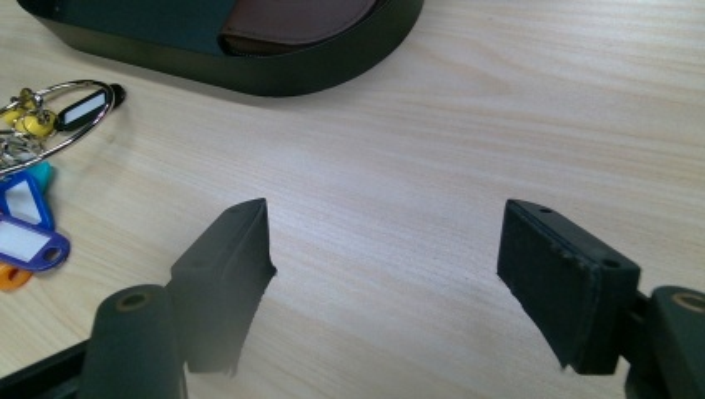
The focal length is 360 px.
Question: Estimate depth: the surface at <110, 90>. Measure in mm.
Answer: 215

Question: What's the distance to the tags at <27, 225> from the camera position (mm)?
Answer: 183

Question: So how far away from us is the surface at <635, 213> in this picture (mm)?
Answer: 138

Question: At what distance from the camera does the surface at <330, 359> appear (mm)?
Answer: 139

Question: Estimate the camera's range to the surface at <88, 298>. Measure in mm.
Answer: 170

